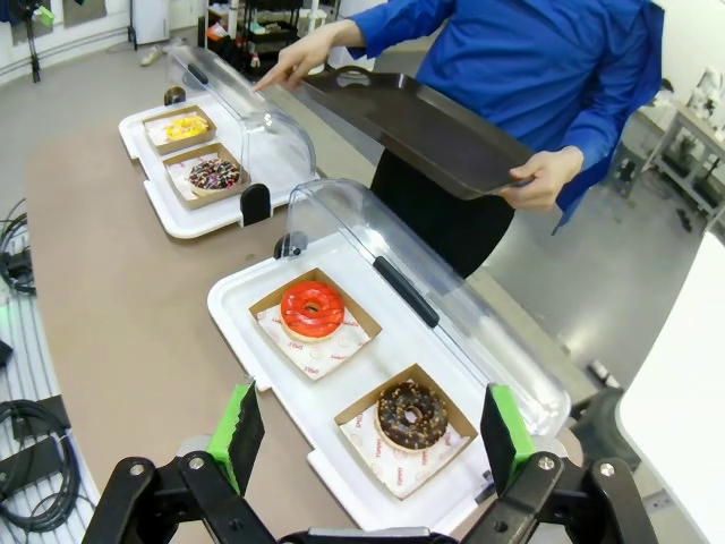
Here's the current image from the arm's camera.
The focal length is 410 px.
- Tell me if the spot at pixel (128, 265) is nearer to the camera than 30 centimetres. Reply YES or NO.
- NO
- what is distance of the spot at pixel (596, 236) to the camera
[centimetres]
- Approx. 251.2 centimetres
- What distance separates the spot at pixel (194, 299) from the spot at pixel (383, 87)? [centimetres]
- Approx. 50.5 centimetres
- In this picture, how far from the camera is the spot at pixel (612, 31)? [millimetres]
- Approx. 505 millimetres
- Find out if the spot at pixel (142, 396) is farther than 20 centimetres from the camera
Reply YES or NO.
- YES
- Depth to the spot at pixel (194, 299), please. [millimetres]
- Approx. 578 millimetres
